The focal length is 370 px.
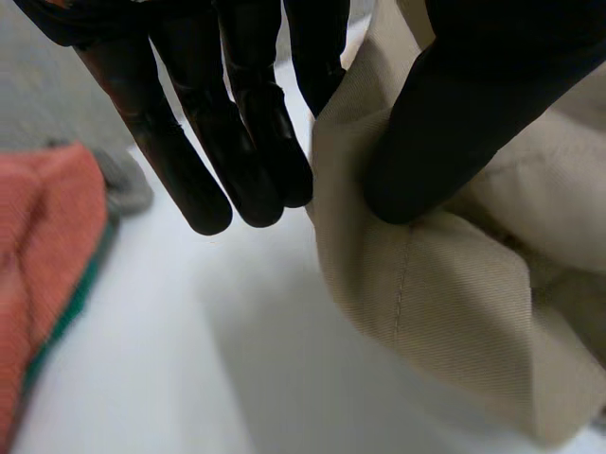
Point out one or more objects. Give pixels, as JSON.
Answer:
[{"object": "tan cloth", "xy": [446, 311]}]

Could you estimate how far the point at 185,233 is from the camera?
0.967ft

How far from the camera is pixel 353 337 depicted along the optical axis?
0.21 m

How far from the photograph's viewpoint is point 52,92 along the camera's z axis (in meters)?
0.51
